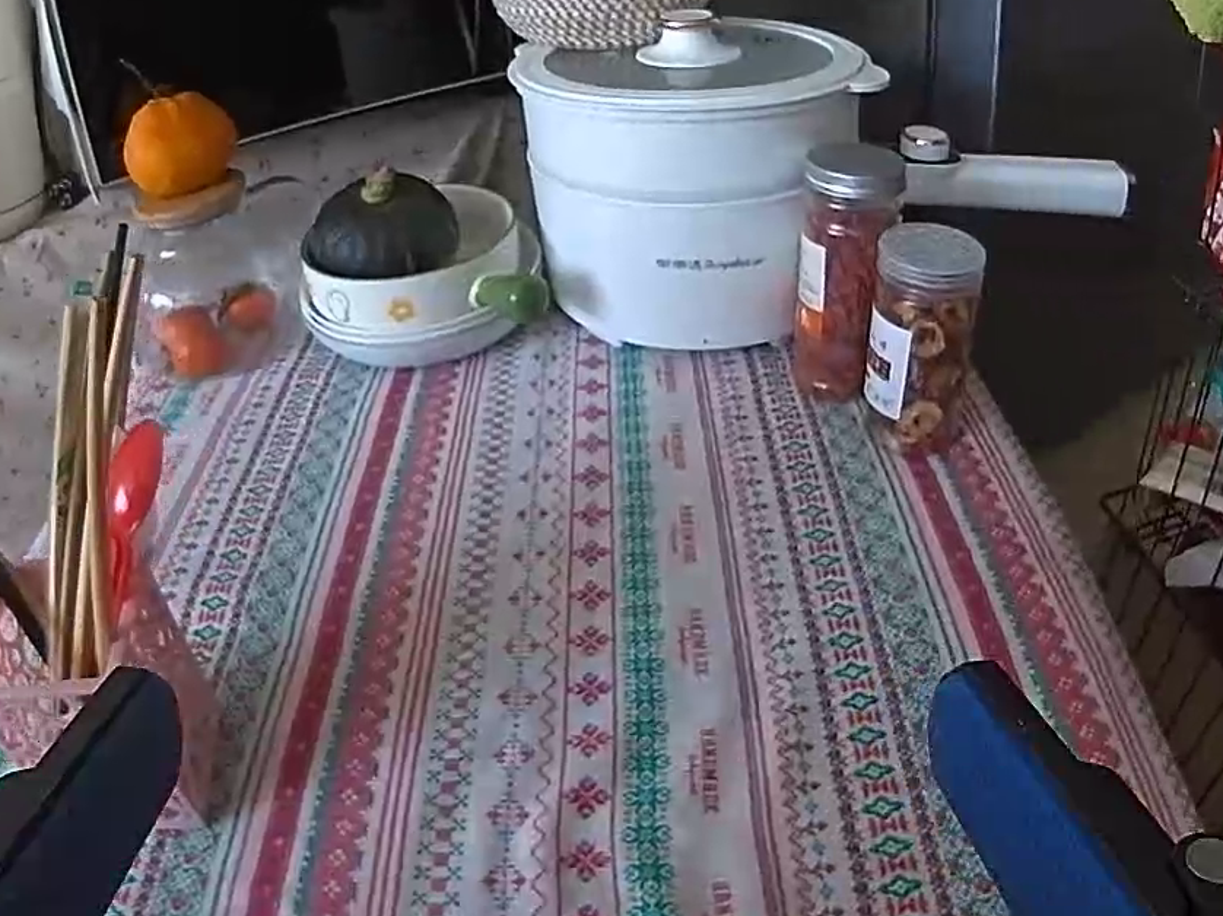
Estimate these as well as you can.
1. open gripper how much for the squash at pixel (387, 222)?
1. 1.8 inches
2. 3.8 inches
2. 3.8 inches
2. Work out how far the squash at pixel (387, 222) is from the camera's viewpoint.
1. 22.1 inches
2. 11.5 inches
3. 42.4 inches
1. 22.1 inches
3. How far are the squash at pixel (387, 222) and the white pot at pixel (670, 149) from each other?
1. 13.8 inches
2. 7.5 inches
2. 7.5 inches
